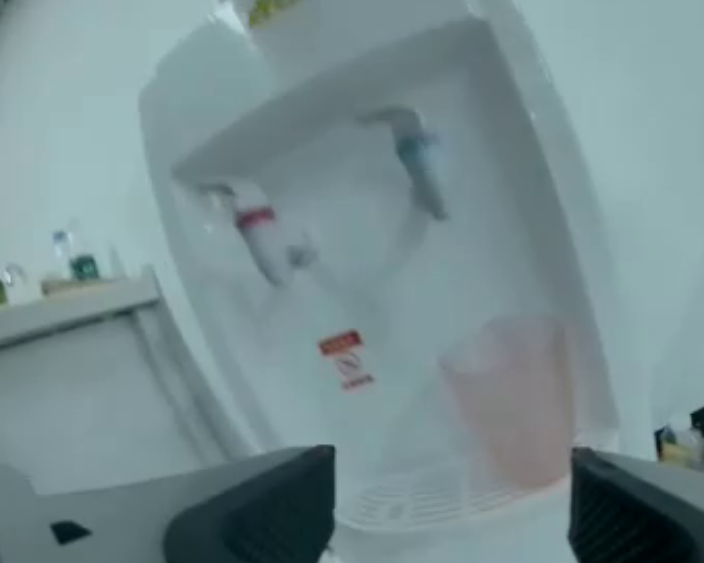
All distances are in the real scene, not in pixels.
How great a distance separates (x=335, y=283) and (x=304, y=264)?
0.027 meters

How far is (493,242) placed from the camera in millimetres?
185

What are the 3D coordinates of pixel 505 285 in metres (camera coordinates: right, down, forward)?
(0.099, 0.002, 0.187)

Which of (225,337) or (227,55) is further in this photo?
(225,337)

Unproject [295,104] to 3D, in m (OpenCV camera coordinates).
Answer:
(-0.042, -0.117, 0.203)

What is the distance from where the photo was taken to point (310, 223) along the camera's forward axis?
0.231 metres

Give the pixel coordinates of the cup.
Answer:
(509, 397)

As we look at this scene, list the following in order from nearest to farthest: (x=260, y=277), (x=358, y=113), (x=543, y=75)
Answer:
1. (x=543, y=75)
2. (x=358, y=113)
3. (x=260, y=277)

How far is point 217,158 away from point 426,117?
154 mm

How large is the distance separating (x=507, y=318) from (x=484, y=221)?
2.67 inches

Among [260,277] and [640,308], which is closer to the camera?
[260,277]

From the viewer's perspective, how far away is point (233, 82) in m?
0.212

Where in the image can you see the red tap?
(258, 239)

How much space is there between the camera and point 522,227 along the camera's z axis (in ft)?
0.573

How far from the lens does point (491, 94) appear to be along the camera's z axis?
0.167 meters

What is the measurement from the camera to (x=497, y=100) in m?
0.166

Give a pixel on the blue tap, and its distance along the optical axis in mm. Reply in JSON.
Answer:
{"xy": [418, 165], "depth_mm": 190}

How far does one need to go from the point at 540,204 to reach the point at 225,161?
0.223 meters

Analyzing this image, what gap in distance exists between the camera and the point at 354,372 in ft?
0.788

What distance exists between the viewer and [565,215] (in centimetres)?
15.7
